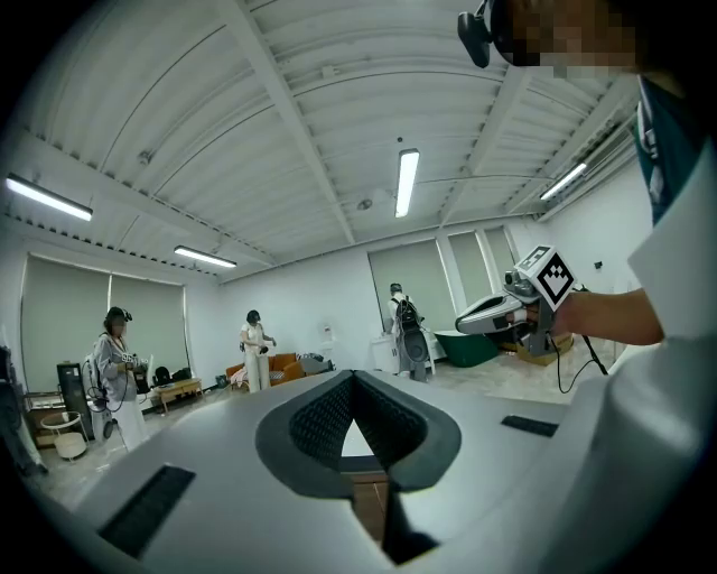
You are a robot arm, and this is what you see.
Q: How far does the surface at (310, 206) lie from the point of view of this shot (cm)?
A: around 236 centimeters
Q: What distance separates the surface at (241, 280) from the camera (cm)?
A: around 412 centimeters
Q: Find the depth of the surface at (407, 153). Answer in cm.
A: around 130 centimeters
